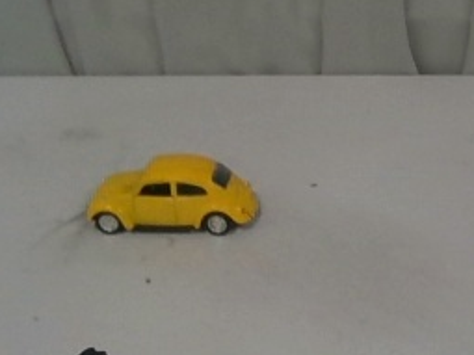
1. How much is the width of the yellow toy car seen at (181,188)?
55 mm
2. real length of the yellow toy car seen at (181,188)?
117 mm
